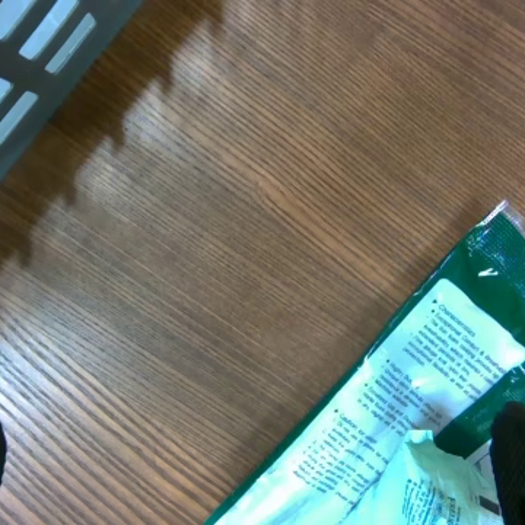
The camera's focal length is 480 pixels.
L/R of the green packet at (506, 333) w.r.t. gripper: right
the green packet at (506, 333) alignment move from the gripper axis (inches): 4.7 right, 2.1 down
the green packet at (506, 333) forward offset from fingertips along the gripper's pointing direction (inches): 4.5
